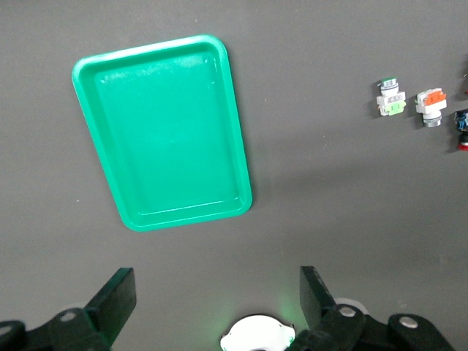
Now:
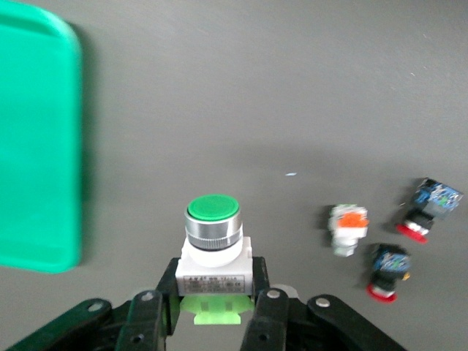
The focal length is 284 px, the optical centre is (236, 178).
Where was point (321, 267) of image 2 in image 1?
[419, 145]
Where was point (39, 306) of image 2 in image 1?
[226, 251]
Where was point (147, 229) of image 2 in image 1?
[290, 162]
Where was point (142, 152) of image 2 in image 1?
[275, 108]
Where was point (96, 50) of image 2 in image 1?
[231, 50]
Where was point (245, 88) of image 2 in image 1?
[333, 37]
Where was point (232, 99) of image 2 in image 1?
[326, 48]
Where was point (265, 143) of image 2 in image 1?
[356, 69]
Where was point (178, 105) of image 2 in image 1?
[292, 66]
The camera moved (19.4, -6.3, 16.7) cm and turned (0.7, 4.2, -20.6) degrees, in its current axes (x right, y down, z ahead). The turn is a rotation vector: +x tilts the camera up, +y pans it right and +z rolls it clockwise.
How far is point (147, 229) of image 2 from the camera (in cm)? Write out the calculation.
Same point in image 1: (290, 162)
Lens distortion: small
Without the rotation = (290, 162) rotated by (-0.7, -4.2, 20.6) degrees = (271, 182)
Disparity in x = 271 - 147 = 124 px
Pixels from centre = 271 - 236 = 35 px
Depth = (focal length × move right - pixels from centre × move ahead) / disparity = (284 × 19.4 - 35 × 16.7) / 124 = (5509.6 - 584.5) / 124 = 4925.1 / 124 = 39.7 cm
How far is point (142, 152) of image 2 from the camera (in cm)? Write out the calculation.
Same point in image 1: (275, 108)
Lens distortion: small
Without the rotation = (275, 108) rotated by (-0.7, -4.2, 20.6) degrees = (275, 127)
Disparity in x = 275 - 142 = 133 px
Pixels from centre = 275 - 236 = 39 px
Depth = (focal length × move right - pixels from centre × move ahead) / disparity = (284 × 19.4 - 39 × 16.7) / 133 = (5509.6 - 651.3) / 133 = 4858.3 / 133 = 36.5 cm
